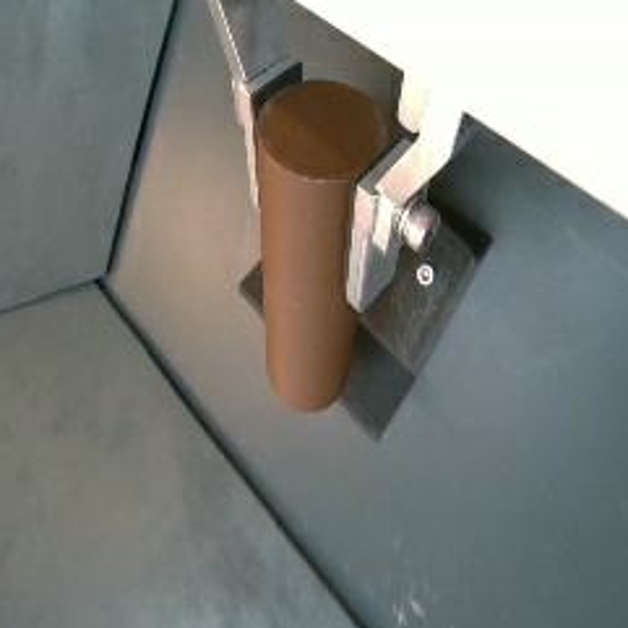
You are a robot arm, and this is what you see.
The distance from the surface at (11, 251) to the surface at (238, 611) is 12 inches.
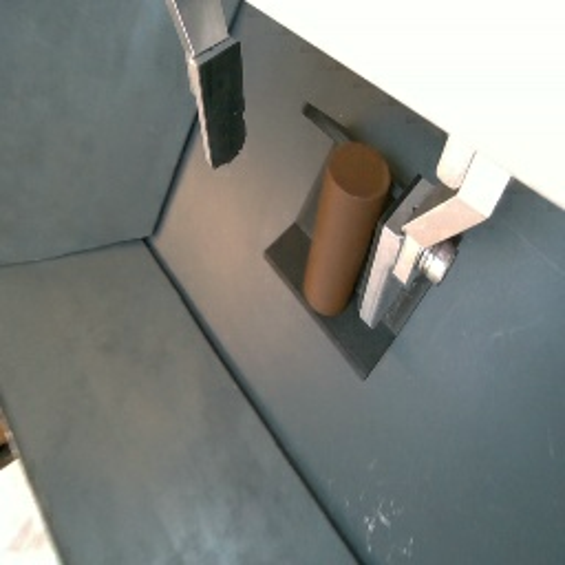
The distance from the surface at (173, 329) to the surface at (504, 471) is 13 inches.
